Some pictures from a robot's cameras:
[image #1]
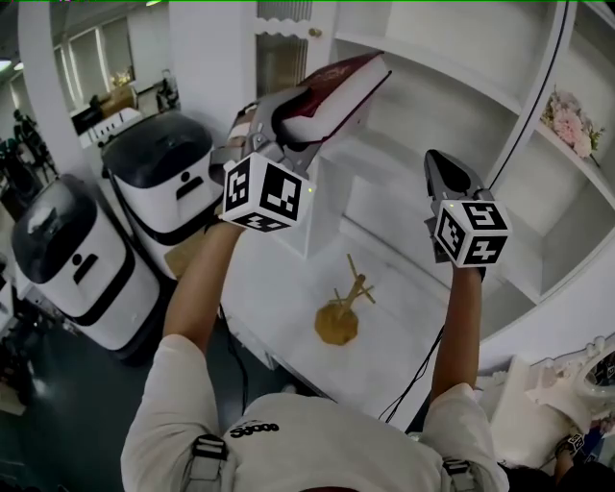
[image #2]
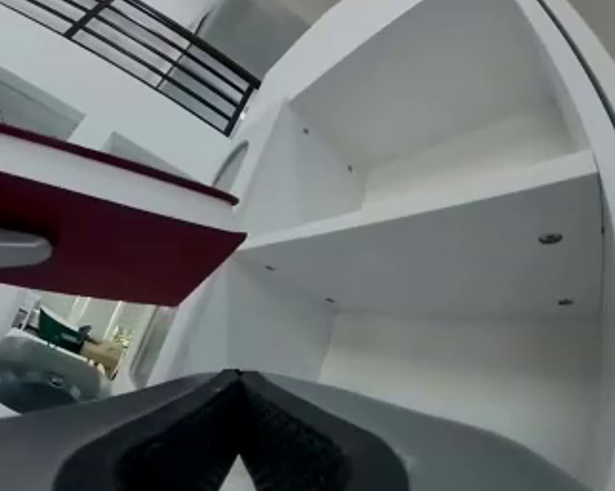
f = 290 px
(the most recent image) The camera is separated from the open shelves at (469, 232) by 19.4 cm.
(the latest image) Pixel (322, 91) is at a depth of 47.4 cm.
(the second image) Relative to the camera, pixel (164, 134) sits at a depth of 167.5 cm.
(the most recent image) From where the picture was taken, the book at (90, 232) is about 16.5 cm away.
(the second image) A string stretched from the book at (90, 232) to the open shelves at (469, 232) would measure 26.5 cm.
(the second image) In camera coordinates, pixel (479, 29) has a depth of 31.0 cm.
